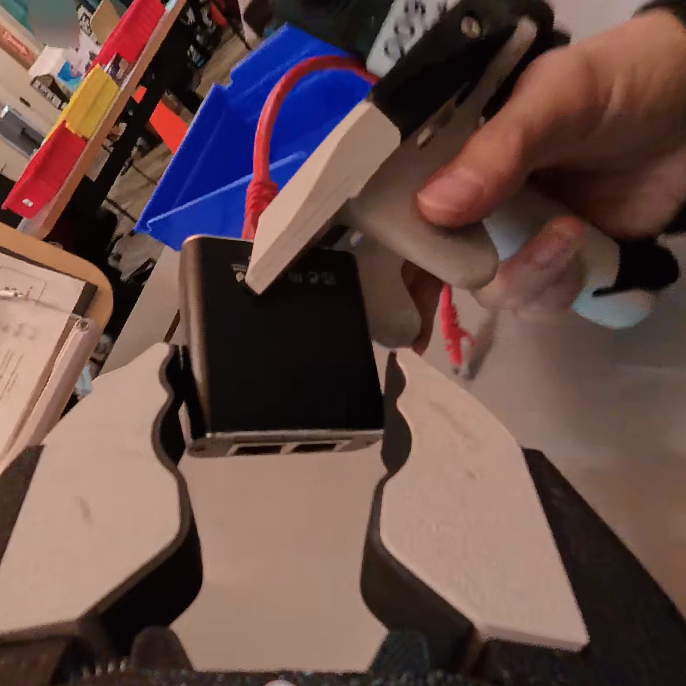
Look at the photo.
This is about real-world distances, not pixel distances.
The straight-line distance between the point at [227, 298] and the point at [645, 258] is 0.161 m.
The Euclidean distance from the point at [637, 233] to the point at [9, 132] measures 4.049 m.
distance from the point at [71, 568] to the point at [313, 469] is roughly 0.255 m
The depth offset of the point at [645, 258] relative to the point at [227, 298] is 0.075 m.
